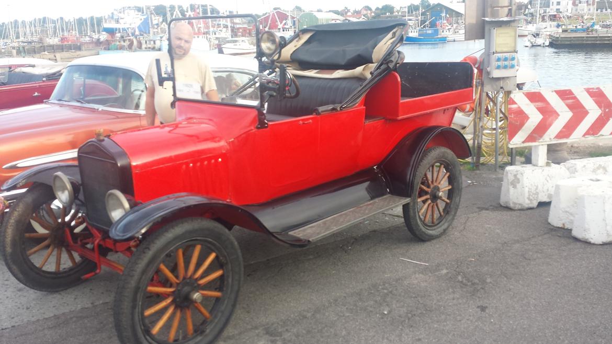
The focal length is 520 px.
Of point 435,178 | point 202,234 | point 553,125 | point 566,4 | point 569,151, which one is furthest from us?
point 566,4

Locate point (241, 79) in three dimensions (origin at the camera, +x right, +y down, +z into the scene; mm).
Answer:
(-488, -703, 3992)

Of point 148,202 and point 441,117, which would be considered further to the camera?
point 441,117

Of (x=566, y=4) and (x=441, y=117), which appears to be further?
(x=566, y=4)

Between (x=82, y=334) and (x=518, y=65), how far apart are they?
6.64 meters

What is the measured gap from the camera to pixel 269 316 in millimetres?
3441

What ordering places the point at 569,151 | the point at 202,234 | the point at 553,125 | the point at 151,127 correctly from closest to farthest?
the point at 202,234
the point at 151,127
the point at 553,125
the point at 569,151

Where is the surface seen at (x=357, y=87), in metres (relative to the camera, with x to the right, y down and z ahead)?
(0.42, -0.69, 4.29)

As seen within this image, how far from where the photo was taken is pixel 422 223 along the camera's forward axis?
460cm

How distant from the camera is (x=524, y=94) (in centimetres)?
618

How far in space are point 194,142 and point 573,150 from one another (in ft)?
20.9

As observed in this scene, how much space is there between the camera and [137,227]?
8.82 feet

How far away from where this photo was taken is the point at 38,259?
175 inches

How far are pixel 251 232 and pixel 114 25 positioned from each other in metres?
56.9

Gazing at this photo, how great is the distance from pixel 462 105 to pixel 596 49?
164ft

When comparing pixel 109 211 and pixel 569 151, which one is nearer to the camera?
pixel 109 211

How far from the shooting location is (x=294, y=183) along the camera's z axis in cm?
388

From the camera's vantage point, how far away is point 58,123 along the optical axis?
5062 mm

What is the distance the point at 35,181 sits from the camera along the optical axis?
145 inches

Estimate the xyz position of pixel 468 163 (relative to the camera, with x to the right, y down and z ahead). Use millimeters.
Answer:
(2232, -118, 7180)

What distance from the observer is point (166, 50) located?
441cm

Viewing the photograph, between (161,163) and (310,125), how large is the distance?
1133 mm

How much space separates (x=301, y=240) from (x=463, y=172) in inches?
158
